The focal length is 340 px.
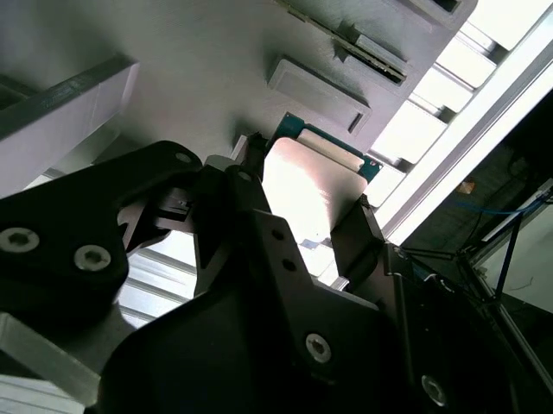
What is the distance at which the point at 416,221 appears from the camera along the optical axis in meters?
0.25

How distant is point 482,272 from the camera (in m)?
1.20

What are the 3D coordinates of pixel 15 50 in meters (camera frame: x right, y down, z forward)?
(-0.141, -0.084, 0.184)

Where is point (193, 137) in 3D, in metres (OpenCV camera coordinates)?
(-0.051, -0.042, 0.210)

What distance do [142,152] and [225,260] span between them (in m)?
0.04

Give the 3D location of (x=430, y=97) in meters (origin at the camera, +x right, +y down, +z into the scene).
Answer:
(0.091, -0.063, 0.200)

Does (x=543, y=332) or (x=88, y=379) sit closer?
(x=88, y=379)

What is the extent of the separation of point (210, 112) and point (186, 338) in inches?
6.38

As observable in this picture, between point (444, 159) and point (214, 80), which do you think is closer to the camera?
point (214, 80)

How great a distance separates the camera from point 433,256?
1.24m

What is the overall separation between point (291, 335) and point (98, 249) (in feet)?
0.14

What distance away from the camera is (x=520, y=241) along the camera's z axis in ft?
3.72

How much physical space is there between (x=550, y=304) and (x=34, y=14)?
5.644 feet

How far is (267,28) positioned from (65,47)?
0.11 m

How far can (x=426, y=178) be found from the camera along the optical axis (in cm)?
23.1

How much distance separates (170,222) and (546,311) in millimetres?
1738

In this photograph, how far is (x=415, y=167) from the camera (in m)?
0.23

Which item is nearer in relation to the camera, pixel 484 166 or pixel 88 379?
pixel 88 379

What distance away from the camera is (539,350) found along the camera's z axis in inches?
60.94

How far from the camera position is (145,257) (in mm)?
277

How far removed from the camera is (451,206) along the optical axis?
1.22 meters

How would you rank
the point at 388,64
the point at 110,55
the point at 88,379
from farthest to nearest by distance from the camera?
the point at 110,55
the point at 388,64
the point at 88,379

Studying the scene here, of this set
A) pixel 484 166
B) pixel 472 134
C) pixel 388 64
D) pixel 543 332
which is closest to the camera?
pixel 388 64
